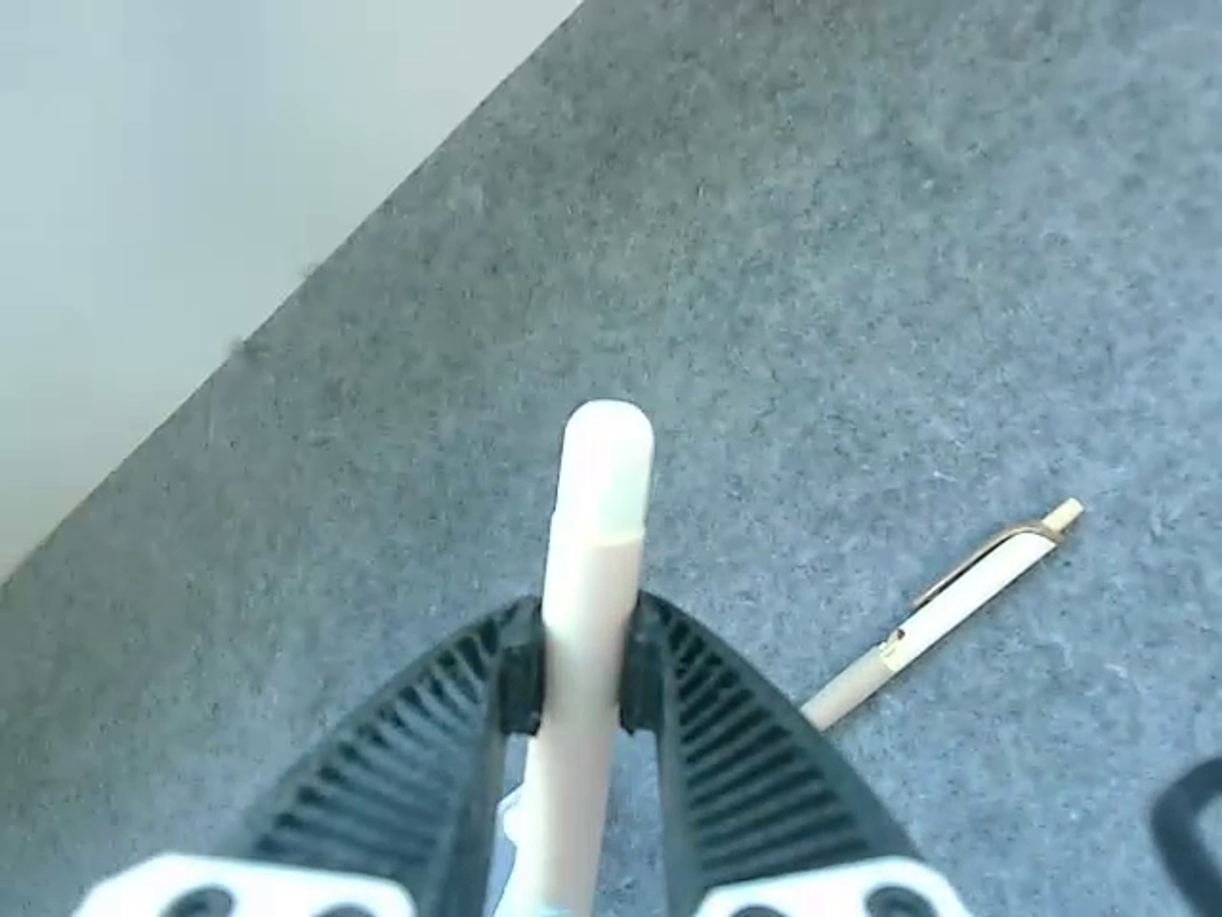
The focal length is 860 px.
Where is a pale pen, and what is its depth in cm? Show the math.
Pixel: (596, 553)
Endpoints: (547, 654), (621, 664)
Size in the image = √((621 − 547)² + (664 − 654)²) = 75 px
Real size ≈ 1.1 cm
Depth = focal length × real size / size in the image = 860 × 1.1 / 75 = 12.6 cm
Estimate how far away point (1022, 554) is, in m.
0.268
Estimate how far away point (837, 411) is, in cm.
30.6
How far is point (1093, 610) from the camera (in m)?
0.264
